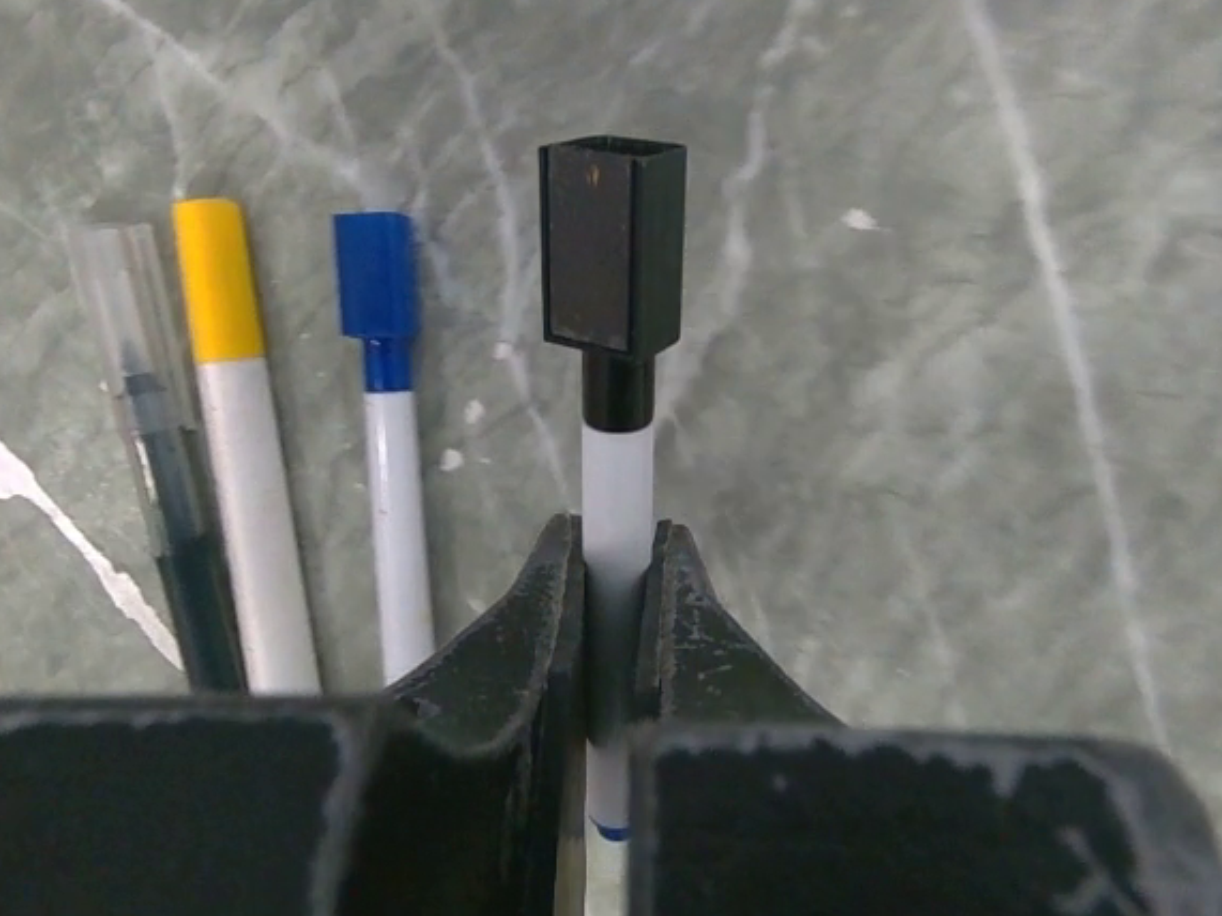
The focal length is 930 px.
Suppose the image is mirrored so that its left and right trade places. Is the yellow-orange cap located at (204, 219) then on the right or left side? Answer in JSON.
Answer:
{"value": "right"}
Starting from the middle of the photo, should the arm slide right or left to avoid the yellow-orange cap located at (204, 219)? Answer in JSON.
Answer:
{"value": "right"}
